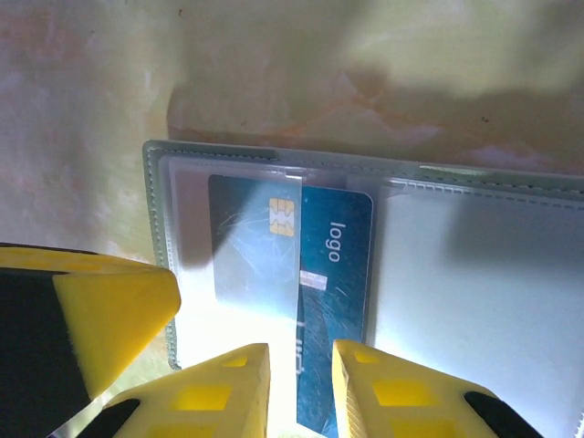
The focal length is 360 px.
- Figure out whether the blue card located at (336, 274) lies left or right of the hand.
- My answer: right.
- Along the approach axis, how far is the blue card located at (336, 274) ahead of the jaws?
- Roughly 1.7 cm.
